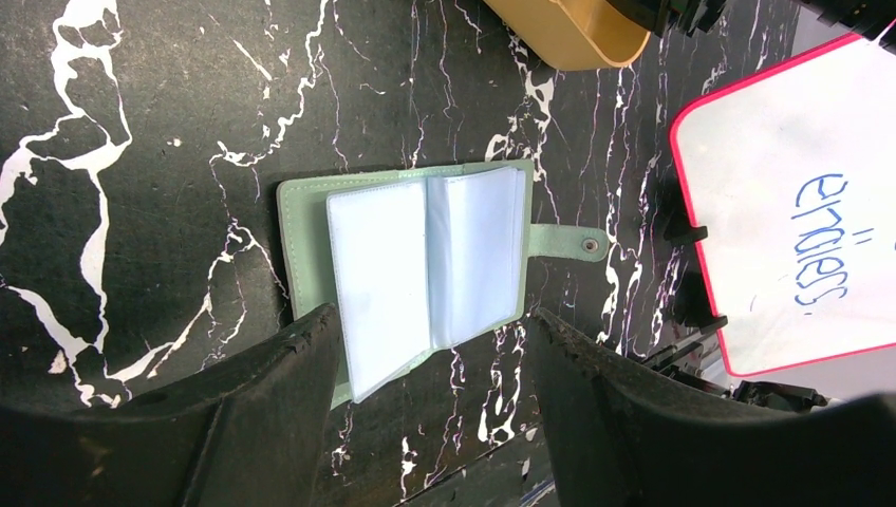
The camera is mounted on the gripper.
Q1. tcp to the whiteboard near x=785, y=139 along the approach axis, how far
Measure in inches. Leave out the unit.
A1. 8.4

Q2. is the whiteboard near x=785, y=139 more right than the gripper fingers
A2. Yep

